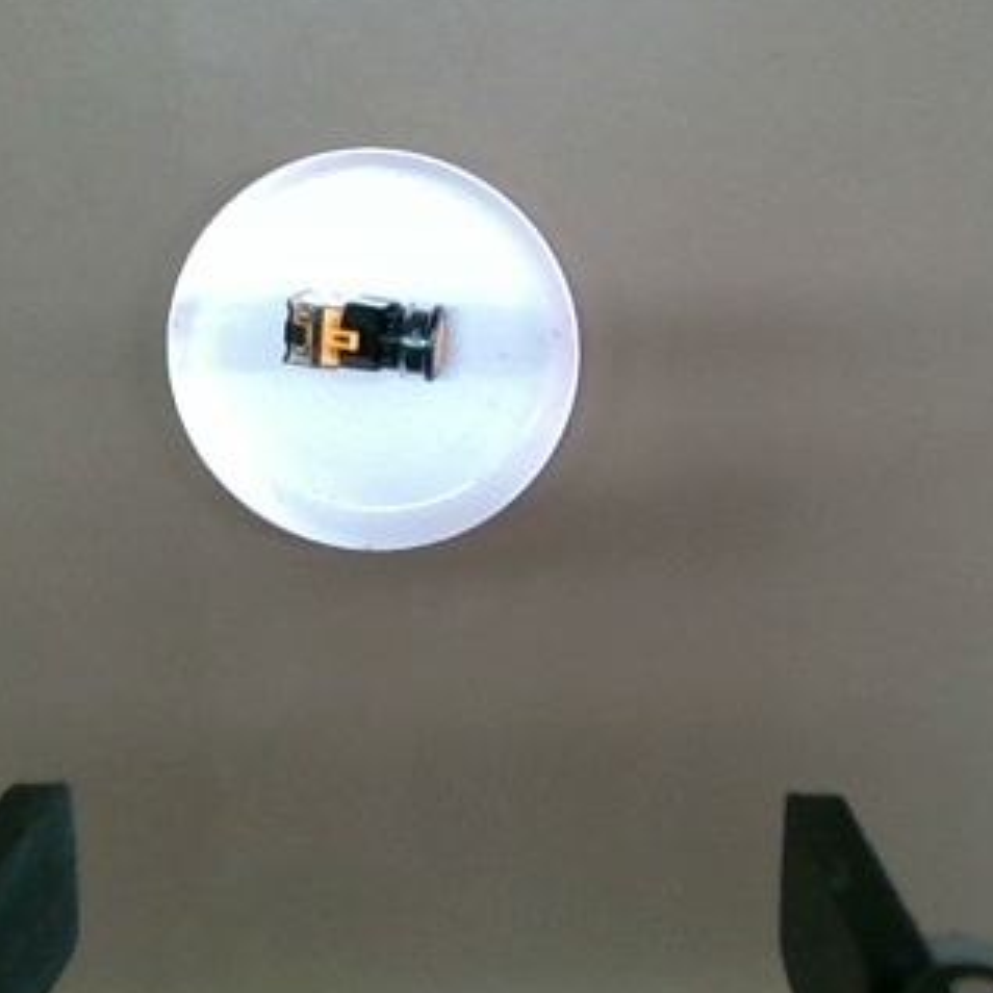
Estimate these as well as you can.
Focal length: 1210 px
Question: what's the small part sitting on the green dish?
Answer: the dish is white, not green; it holds a black and orange part

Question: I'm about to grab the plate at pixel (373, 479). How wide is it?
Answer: About 18.8 centimeters

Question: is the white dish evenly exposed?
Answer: no, parts of it are blown out and very bright.

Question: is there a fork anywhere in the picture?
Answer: no, there's no fork in view.

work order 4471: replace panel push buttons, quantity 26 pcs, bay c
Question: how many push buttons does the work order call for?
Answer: 26 pcs

